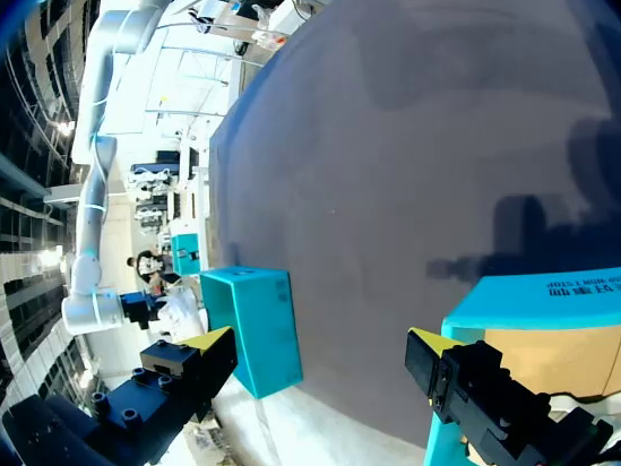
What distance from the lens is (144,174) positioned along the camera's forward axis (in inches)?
129.21

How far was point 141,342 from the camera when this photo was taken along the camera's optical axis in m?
5.11

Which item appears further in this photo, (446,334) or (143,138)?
(143,138)

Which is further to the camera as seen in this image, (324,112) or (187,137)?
(187,137)

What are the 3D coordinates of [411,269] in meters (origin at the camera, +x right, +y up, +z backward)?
(0.140, -0.051, -0.309)

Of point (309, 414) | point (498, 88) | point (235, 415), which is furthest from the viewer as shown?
point (235, 415)

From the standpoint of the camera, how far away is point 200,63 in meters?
2.58

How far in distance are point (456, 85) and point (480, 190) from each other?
0.15 meters

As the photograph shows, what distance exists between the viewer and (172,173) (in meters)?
3.66

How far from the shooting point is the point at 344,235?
16.04 inches

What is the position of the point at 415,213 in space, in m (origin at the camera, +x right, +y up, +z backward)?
(0.142, 0.028, -0.301)

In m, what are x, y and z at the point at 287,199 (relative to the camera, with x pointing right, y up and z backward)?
(-0.051, 0.076, -0.538)

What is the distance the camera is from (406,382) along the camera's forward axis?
1.012 feet

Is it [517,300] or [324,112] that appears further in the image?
[324,112]

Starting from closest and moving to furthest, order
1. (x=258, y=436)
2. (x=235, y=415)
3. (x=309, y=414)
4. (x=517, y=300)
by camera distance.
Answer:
(x=517, y=300), (x=309, y=414), (x=258, y=436), (x=235, y=415)

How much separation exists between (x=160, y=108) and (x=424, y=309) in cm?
466.0

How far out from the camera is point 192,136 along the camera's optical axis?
3.71 metres

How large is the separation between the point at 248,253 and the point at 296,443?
10.243 feet

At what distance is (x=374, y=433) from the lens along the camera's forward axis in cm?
129.7

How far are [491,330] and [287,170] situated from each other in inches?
19.52

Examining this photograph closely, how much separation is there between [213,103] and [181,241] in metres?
2.90

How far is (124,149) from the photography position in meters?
3.69

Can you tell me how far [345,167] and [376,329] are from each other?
27.6 cm
